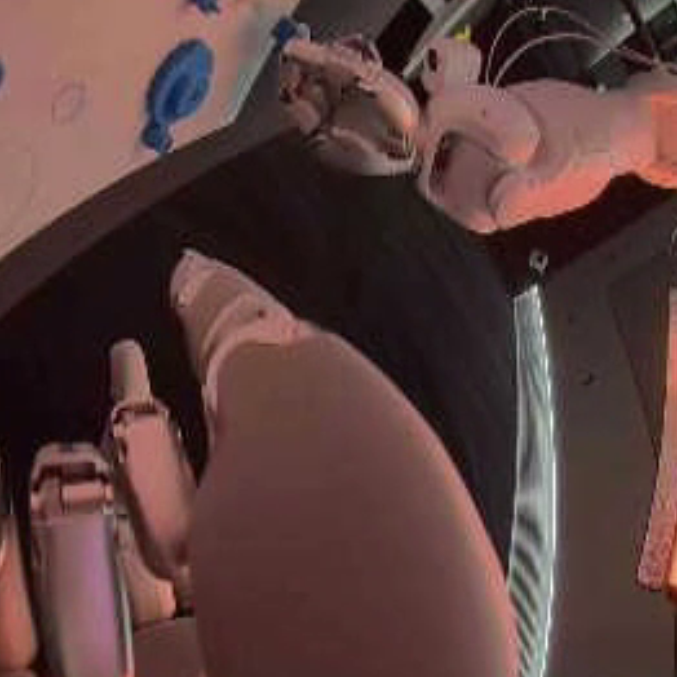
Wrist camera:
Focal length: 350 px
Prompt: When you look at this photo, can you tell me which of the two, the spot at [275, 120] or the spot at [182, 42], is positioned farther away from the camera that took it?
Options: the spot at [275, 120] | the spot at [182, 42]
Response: the spot at [275, 120]

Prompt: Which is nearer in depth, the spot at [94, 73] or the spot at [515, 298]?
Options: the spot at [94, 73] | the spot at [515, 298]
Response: the spot at [94, 73]

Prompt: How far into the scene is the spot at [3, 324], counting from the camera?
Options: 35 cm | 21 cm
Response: 21 cm

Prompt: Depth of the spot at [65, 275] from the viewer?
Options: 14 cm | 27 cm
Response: 27 cm

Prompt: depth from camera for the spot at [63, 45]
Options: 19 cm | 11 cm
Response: 11 cm

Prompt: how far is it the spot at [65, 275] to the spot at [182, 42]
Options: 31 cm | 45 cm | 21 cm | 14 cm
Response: 21 cm

